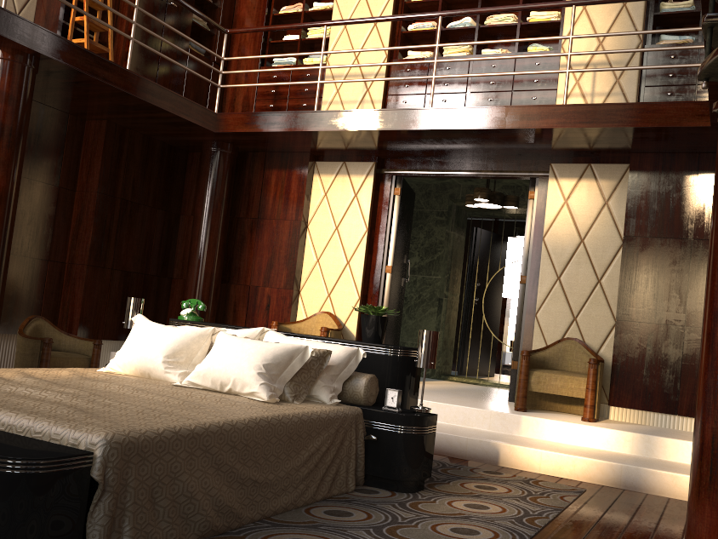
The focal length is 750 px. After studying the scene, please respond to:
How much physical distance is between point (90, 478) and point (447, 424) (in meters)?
3.36

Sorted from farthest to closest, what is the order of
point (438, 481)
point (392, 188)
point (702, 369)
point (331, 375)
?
point (392, 188) → point (438, 481) → point (331, 375) → point (702, 369)

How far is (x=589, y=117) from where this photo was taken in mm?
4965

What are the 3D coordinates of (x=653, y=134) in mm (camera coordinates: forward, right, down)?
(4926, 1937, -888)

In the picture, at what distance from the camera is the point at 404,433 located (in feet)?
11.3

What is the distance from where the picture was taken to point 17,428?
87.1 inches

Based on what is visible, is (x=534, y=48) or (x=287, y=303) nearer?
(x=534, y=48)

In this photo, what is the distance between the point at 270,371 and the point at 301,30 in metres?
4.68

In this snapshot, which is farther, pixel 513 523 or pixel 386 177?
pixel 386 177

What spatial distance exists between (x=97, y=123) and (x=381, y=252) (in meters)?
2.62

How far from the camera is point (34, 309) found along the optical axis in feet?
20.0

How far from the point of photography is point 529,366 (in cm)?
530

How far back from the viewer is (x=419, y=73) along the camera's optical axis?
6443 mm

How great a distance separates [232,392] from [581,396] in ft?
8.93

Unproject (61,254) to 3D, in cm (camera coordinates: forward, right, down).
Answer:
(630, -246, -13)

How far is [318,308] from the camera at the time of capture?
6548mm

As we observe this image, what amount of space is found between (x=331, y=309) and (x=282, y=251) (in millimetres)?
684

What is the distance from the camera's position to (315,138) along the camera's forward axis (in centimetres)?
613

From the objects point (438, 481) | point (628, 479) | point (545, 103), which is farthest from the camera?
point (545, 103)

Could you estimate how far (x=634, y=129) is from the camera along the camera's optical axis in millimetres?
4884

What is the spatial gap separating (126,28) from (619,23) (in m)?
3.94

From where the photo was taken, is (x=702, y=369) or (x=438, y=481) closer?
(x=702, y=369)

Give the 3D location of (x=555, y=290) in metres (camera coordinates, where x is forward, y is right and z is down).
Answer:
(5.66, 1.48, 0.16)
